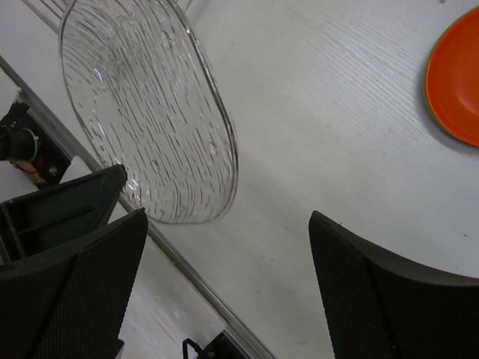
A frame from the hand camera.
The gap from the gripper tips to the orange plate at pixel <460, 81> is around 323 mm.
